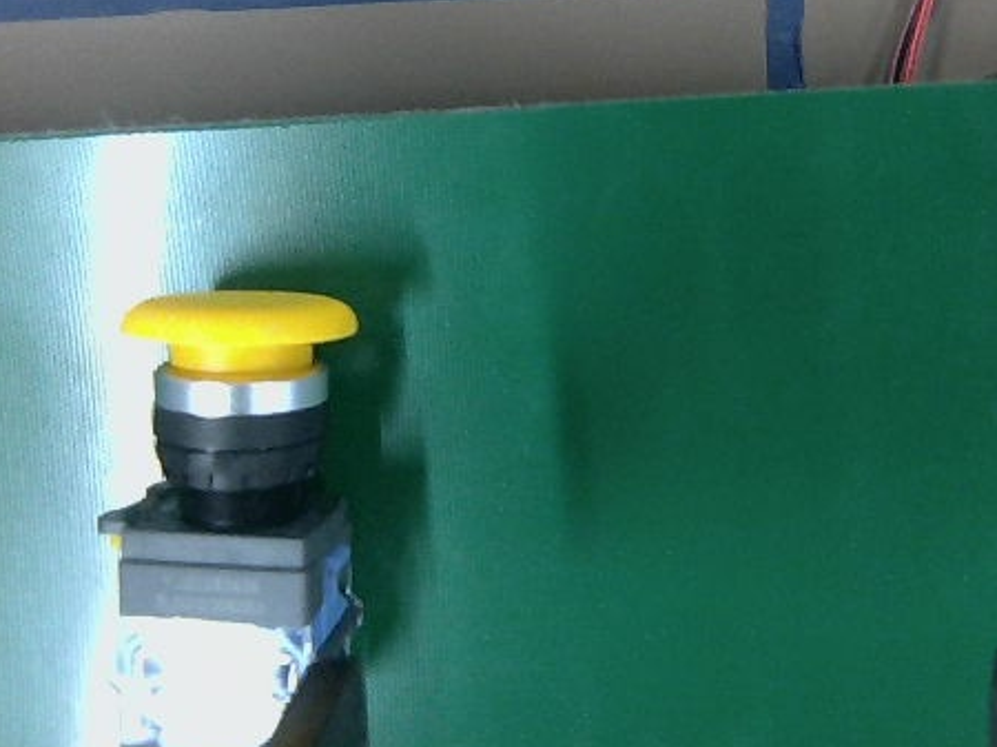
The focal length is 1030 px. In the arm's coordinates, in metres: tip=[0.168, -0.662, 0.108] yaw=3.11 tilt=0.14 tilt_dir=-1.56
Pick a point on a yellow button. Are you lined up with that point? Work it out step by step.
Yellow button: pixel (233, 439)
Where the gripper would land: (658, 606)
Gap right in the image ≈ -0.074 m
Gap up in the image ≈ 0.037 m
Image right, in the arm's axes = (cos(yaw), sin(yaw)) = (cos(3.11), sin(3.11)) = (-1.000, 0.032)
Image up, in the arm's axes = (-sin(yaw), cos(yaw)) = (-0.032, -1.000)
Move = gap right × image right + gap up × image up = -0.074 × (-1.000, 0.032) + 0.037 × (-0.032, -1.000) = (0.073, -0.039) m
New position = tip + move = (0.168, -0.662) + (0.073, -0.039) = (0.241, -0.701) m
Length of the move = √(0.073² + (-0.039)²) = 0.083 m
Lined up (within 0.02 m)? 0.083 ≥ 0.02, so no
